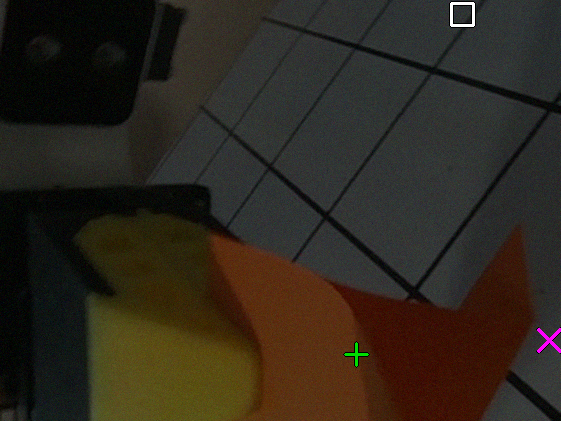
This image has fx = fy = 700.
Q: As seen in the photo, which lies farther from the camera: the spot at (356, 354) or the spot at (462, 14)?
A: spot at (462, 14)
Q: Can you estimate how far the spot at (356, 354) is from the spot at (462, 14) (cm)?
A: 31.5
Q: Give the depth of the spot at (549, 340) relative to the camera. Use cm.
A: 23.9
